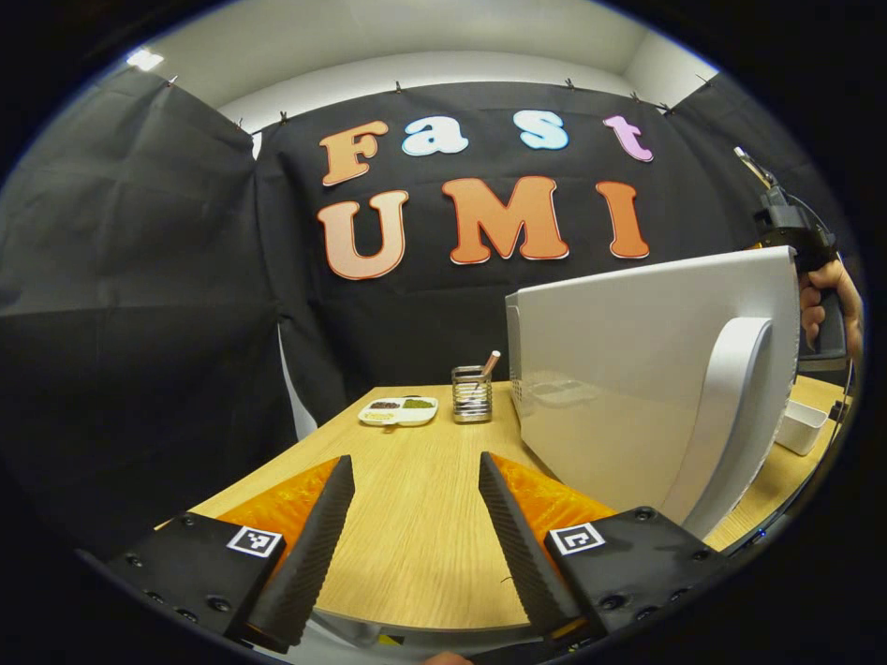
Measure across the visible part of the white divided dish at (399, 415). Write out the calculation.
Actual size ≈ 16.9 cm
Edges: (361, 411), (436, 411)
Apparent size = 436 - 361 = 75 px
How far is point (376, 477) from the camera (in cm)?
37.6
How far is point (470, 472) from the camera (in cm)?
37.0
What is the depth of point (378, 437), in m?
0.53
